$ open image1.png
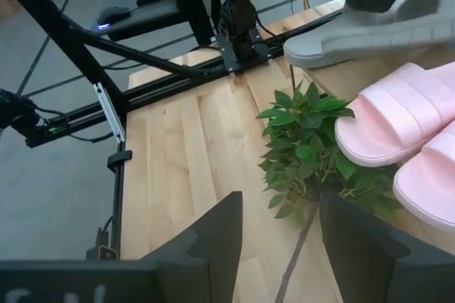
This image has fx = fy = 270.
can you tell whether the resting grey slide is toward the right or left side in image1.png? right
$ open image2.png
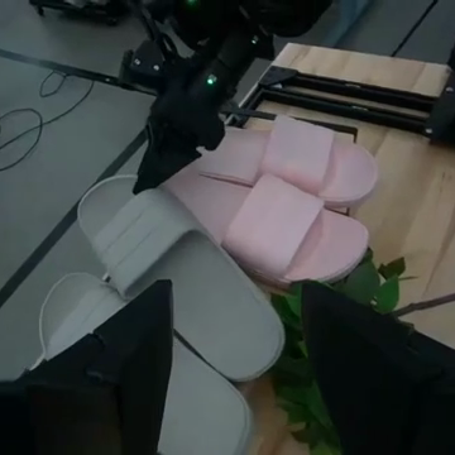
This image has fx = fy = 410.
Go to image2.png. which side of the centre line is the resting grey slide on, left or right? left
